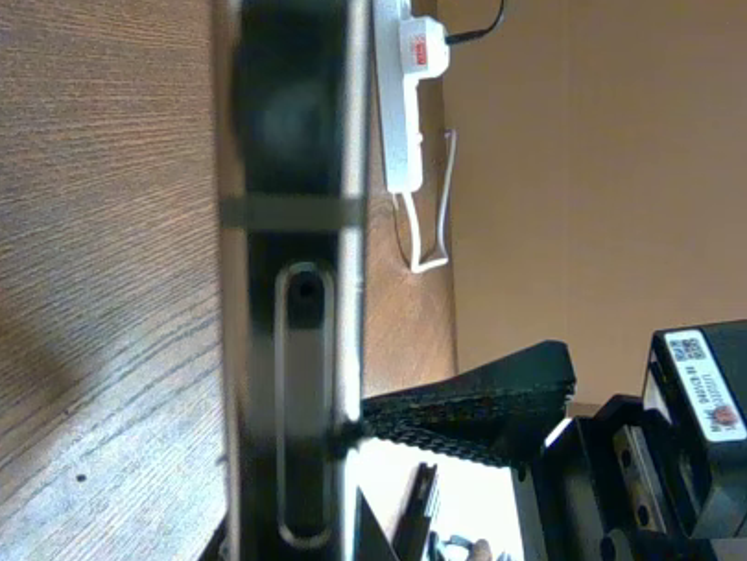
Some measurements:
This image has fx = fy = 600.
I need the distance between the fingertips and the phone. 7 cm from the fingertips.
